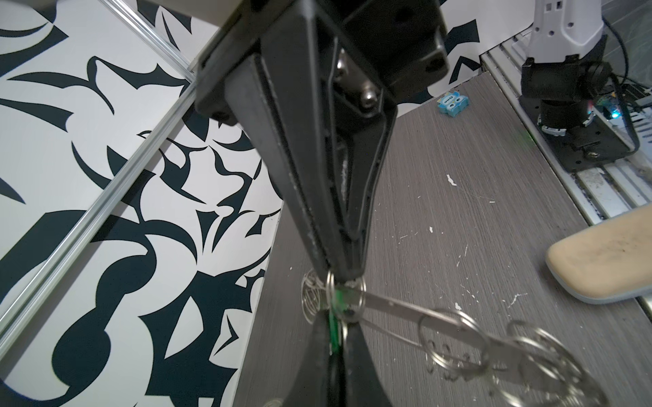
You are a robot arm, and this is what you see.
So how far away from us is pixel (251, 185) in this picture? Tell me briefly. I'd say 79.9 centimeters.
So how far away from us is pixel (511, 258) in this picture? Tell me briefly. I'd say 35.4 centimeters.
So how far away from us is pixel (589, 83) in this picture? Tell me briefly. I'd say 31.6 centimeters.
